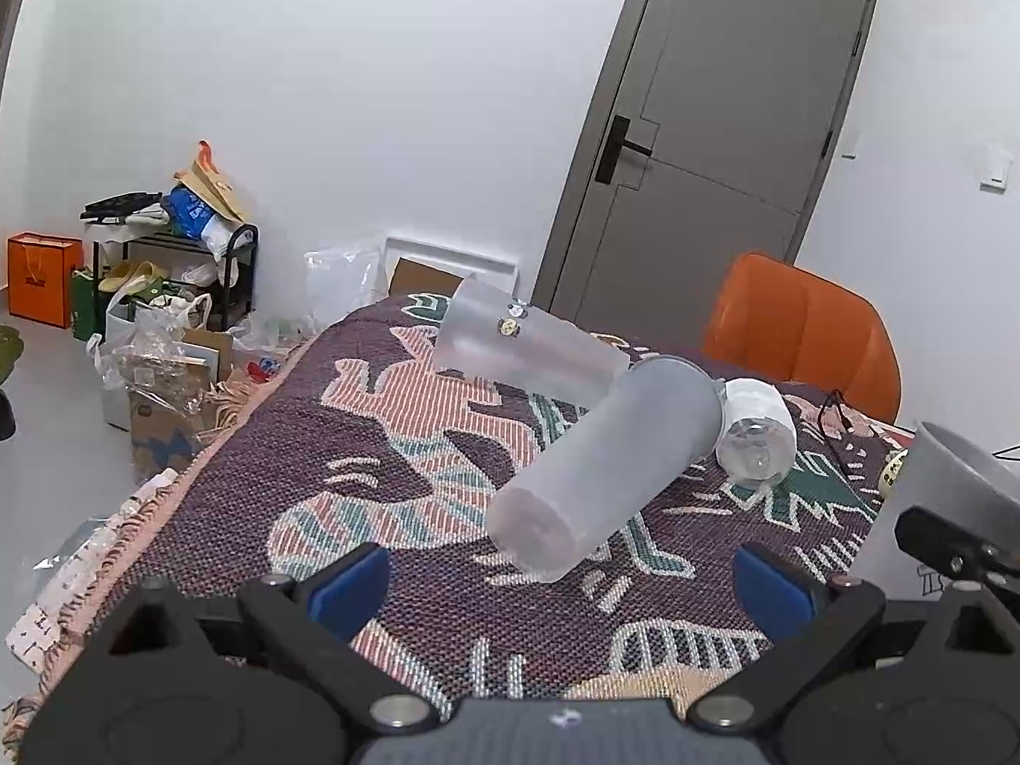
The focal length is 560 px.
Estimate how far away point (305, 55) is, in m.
1.386
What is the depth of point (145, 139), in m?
1.381
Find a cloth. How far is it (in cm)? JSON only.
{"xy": [364, 444], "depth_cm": 34.1}
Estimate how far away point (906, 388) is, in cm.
126.2
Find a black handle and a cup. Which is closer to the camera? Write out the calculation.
Black handle: pixel (620, 124), depth ≈ 163.0 cm
Cup: pixel (658, 420), depth ≈ 35.1 cm
Comparison: 35.1 < 163.0
Closer: cup
